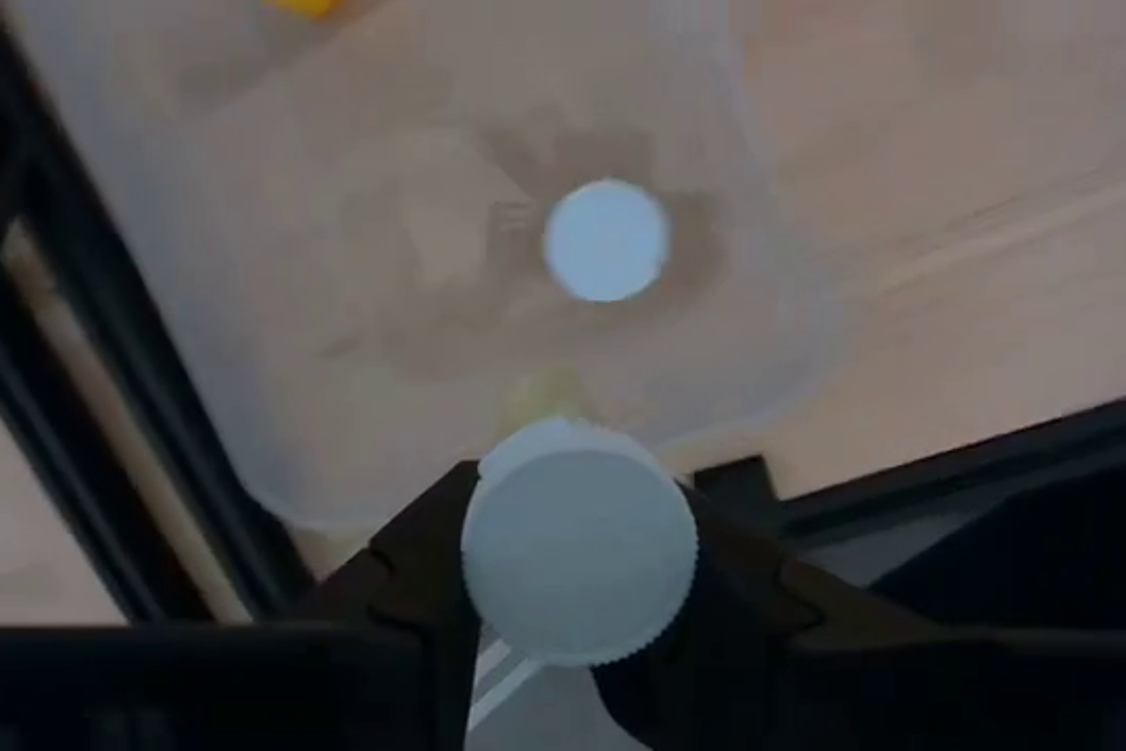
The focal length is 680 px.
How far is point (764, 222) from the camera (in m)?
0.204
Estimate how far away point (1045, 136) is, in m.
0.185
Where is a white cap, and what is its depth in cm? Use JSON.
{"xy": [580, 533], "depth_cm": 7.3}
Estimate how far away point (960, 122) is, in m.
0.187
